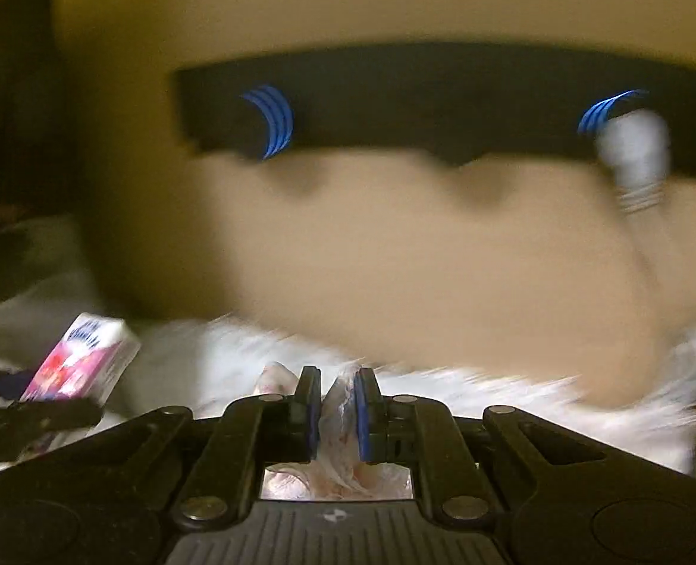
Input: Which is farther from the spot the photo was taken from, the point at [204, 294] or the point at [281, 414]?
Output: point at [204, 294]
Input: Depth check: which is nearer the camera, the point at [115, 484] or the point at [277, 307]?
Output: point at [115, 484]
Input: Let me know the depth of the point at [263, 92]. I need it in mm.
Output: 323
